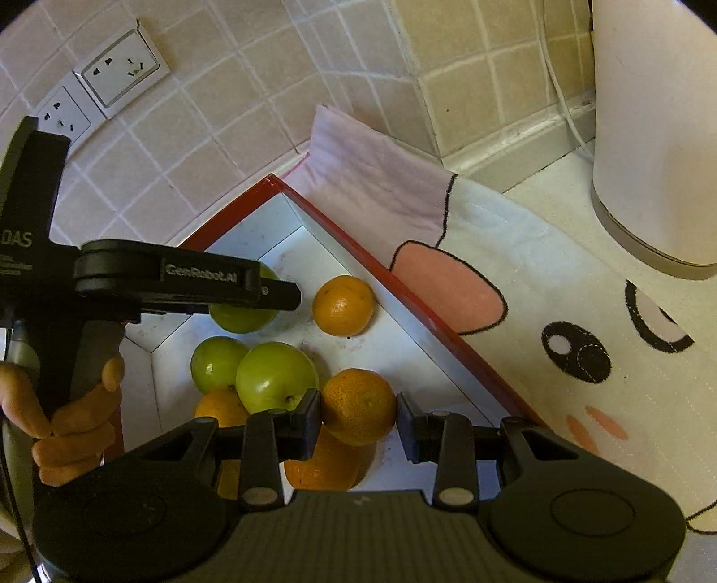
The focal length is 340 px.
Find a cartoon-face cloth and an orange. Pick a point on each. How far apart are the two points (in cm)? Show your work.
Cartoon-face cloth: pixel (560, 314), depth ≈ 17.7 cm
Orange: pixel (359, 404), depth ≈ 12.6 cm
Difference across the image ≈ 12.6 cm
Depth difference = 17.7 - 12.6 = 5.1 cm
Straight-line distance = √(difference across the image² + depth difference²) = √(12.6² + 5.1²) = 13.6 cm
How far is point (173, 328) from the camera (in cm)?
31.0
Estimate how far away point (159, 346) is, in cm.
31.1
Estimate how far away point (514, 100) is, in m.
0.24
